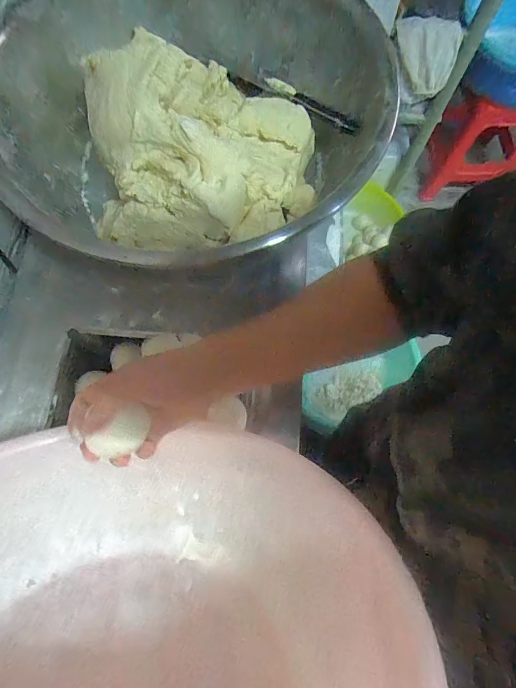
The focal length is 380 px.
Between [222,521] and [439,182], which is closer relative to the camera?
[222,521]

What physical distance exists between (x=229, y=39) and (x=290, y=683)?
94.1 centimetres

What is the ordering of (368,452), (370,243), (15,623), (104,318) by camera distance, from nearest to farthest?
(368,452)
(15,623)
(104,318)
(370,243)

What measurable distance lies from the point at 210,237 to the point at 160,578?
1.487 ft

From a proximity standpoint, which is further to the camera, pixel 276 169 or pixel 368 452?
pixel 276 169

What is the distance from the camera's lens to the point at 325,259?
4.720ft

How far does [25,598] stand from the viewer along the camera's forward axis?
0.420m

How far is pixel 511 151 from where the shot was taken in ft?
5.475

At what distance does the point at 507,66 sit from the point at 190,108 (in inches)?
48.97

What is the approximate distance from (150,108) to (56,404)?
1.425 feet

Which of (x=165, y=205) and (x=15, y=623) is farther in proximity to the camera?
(x=165, y=205)

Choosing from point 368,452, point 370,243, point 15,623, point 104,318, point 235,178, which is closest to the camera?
point 368,452

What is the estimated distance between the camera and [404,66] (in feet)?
3.429

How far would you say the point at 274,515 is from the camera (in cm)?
47.7

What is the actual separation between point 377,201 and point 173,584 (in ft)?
5.276

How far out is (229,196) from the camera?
53.4 cm

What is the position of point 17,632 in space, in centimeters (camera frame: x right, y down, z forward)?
(-24.2, 29.1, 38.7)

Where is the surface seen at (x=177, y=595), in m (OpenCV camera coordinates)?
(-0.091, 0.284, 0.434)

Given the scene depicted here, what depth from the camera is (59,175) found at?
64.2cm

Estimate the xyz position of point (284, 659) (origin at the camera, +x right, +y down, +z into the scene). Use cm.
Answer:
(2.5, 30.1, 36.7)

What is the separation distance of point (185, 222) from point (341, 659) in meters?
0.526

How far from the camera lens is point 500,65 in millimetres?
1233

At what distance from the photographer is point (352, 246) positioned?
1623 mm
